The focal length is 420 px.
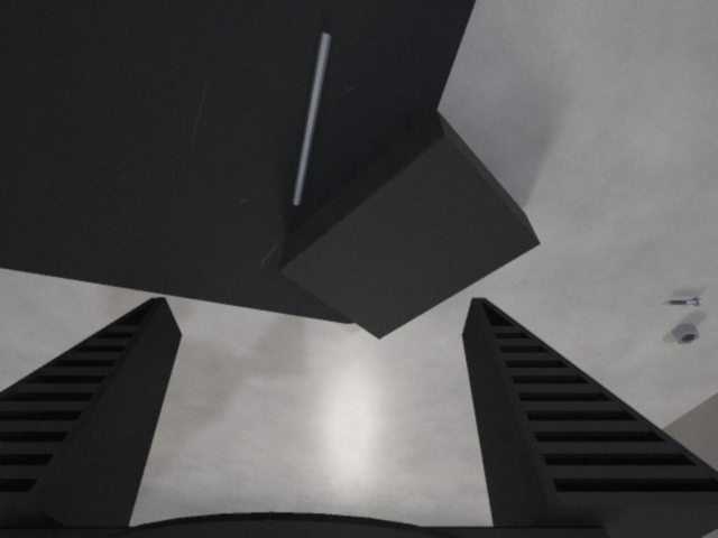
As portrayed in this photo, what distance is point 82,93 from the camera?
0.187 meters

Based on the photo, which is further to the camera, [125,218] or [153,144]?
[125,218]

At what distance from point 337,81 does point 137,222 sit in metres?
0.135

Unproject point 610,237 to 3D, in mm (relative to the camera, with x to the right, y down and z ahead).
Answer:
(141, -18, 238)

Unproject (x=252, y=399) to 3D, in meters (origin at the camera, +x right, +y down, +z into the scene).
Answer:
(-0.089, 0.109, 0.354)

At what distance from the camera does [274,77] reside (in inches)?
7.15

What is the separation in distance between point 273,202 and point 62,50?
0.107m

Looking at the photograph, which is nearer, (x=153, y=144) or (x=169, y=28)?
(x=169, y=28)

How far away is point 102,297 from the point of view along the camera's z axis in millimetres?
274

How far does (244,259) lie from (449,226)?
122 mm

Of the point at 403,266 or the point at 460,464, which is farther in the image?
the point at 460,464

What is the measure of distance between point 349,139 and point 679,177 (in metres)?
0.166

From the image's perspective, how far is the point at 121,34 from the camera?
171mm

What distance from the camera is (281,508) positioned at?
1.692 feet

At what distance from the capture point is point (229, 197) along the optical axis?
222 mm

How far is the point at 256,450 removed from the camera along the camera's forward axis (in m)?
0.414

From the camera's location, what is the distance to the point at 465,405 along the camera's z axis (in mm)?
356
